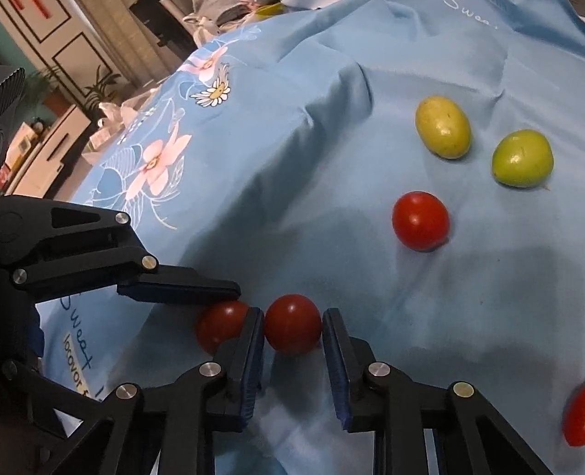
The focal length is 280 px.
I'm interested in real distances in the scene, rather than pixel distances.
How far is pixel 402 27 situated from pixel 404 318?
1.050ft

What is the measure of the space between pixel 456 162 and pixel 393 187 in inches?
1.88

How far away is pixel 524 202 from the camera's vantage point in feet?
0.406

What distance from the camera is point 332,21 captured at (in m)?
0.297

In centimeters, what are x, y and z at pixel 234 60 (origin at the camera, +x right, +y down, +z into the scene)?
(-6.8, -20.6, 27.9)

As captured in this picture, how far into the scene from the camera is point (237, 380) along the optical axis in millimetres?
73

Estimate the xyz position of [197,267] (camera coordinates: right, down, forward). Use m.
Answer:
(-0.049, 0.015, 0.141)

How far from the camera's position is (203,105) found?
272 millimetres

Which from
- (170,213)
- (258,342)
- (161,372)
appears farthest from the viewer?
(170,213)

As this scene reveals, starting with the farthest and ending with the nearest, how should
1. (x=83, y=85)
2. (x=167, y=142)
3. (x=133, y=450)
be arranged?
(x=83, y=85)
(x=167, y=142)
(x=133, y=450)

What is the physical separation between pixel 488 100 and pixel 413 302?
0.142 metres

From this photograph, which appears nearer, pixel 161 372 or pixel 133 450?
pixel 133 450

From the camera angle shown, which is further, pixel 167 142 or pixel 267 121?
pixel 167 142

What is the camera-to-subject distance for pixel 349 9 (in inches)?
11.86

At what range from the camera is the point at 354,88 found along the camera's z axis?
7.24 inches

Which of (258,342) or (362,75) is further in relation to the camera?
(362,75)

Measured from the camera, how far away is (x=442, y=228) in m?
0.119

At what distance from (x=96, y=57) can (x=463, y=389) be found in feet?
8.306

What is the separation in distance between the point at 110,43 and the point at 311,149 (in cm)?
228.3

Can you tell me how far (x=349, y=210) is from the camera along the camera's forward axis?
0.160 metres

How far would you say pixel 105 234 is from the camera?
112 millimetres

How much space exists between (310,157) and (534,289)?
0.153 m

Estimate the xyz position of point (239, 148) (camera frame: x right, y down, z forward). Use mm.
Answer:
(-41, -68, 207)
